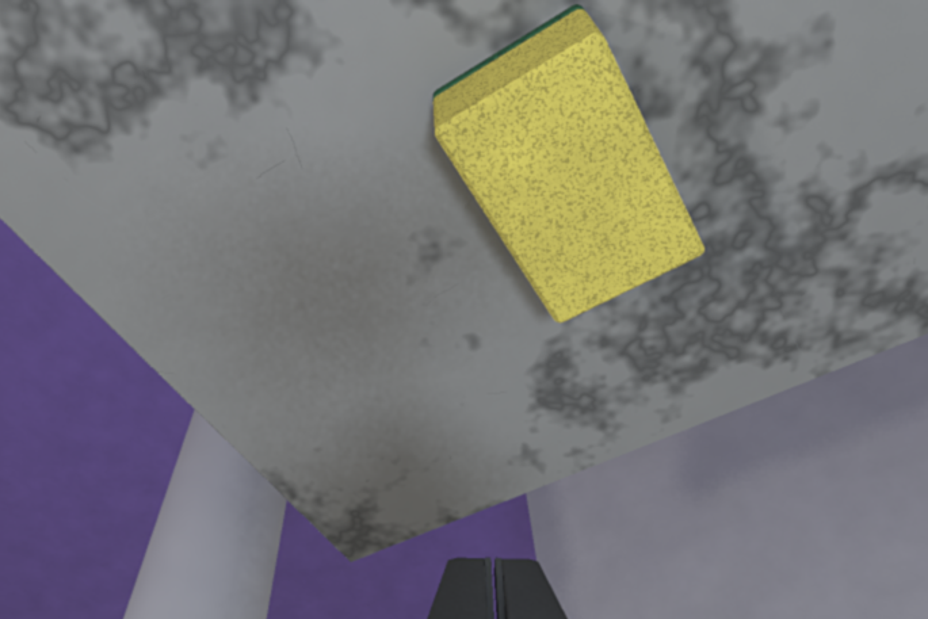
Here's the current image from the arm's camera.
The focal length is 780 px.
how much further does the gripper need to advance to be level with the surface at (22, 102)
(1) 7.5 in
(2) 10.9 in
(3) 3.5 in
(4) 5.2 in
1
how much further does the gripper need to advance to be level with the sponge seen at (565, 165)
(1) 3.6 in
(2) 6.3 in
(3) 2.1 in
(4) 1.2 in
2
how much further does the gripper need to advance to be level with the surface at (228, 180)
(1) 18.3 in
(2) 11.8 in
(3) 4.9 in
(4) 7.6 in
4
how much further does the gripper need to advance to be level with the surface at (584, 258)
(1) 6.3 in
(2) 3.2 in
1
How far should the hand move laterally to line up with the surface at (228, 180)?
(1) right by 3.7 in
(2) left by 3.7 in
2
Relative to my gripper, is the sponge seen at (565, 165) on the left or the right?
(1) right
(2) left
1
